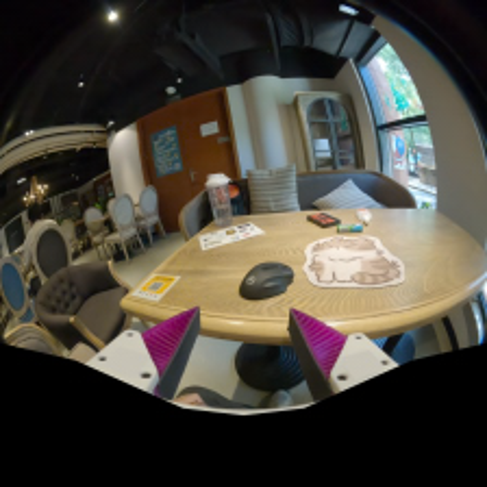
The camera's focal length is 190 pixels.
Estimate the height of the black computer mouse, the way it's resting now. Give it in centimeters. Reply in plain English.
It stands 3.8 centimetres high.

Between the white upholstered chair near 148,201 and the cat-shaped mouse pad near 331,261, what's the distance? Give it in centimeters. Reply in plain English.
~328.1 centimetres

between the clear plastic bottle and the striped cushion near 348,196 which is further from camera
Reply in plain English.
The striped cushion lies farther out.

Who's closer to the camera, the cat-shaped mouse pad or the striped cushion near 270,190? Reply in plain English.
Should be the cat-shaped mouse pad.

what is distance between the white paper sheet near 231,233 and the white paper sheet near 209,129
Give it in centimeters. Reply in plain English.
Close to 285.4 centimetres.

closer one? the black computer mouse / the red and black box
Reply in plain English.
The black computer mouse is closer.

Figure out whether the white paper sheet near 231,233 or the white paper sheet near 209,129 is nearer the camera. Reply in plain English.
That's the white paper sheet near 231,233.

